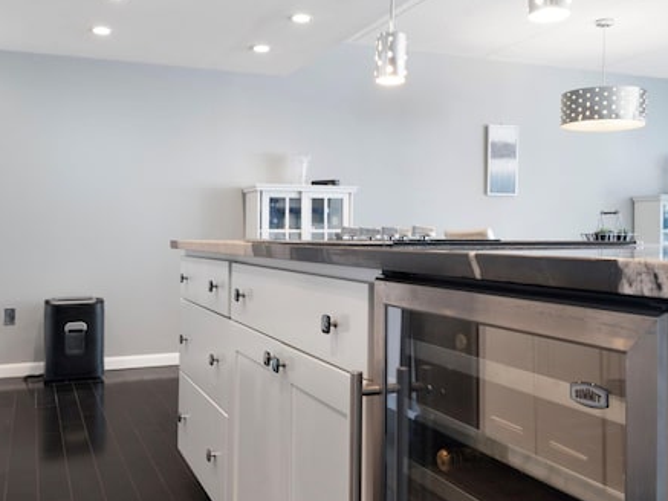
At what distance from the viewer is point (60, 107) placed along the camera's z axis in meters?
4.76

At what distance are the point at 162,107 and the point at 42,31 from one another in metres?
1.03

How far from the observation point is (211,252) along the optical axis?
2.12 metres

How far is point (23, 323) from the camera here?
4682 mm

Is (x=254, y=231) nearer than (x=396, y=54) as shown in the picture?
No

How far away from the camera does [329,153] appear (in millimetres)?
5511

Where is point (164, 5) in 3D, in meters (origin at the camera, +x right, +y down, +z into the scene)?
(-0.93, -1.34, 3.78)

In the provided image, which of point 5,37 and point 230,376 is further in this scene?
point 5,37

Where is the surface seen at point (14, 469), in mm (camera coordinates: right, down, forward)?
(-1254, 861, 2709)

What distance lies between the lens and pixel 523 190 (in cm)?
618

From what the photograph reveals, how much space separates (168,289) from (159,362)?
533mm

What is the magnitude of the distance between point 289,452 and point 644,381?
94 centimetres

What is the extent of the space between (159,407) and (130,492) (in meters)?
1.30

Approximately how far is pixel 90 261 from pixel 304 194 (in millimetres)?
1598

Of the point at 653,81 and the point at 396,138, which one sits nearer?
the point at 396,138

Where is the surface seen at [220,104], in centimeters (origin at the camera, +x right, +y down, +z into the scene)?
(-85, -109, 518)

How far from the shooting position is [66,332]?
4396mm

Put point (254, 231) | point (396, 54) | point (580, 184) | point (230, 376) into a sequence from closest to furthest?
1. point (230, 376)
2. point (396, 54)
3. point (254, 231)
4. point (580, 184)

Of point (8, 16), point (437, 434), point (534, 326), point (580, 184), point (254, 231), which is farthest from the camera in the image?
point (580, 184)

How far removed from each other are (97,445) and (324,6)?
2.50 m

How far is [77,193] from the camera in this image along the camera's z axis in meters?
4.82

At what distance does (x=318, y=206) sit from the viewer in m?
5.22

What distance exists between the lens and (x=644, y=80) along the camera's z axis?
6.70 metres
